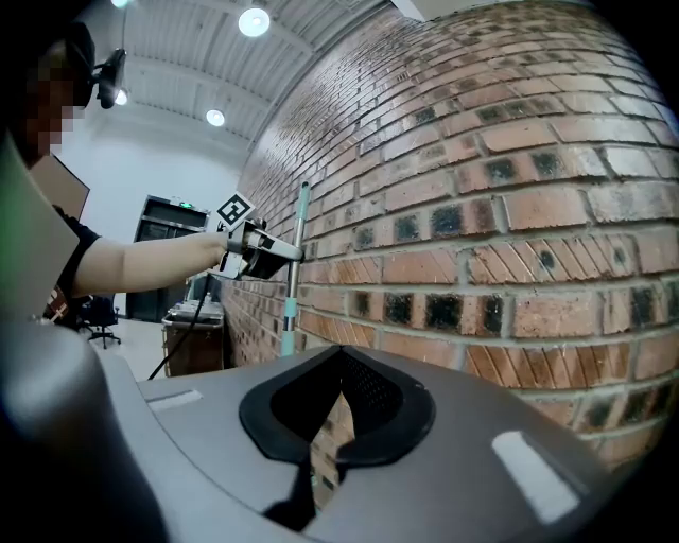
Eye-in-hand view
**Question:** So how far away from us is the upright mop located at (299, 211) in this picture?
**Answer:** About 324 millimeters from the camera.

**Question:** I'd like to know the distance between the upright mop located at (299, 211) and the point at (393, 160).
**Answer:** Around 218 millimeters, point to point.

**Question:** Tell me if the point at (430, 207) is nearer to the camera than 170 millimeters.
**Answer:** No.

